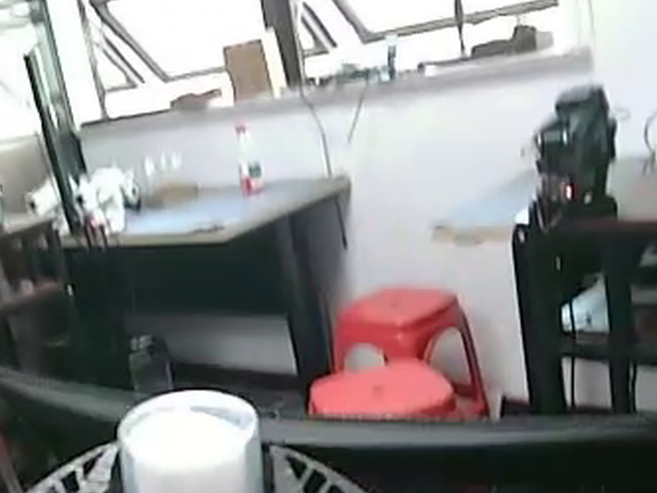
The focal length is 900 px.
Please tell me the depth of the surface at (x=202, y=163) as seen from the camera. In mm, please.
2882 mm
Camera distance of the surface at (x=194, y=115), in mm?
2856 mm
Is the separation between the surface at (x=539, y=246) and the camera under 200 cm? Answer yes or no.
yes
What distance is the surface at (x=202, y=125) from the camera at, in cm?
284.6 cm
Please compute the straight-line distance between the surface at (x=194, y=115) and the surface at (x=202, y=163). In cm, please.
15.0 cm
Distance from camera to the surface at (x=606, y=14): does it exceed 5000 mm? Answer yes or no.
no
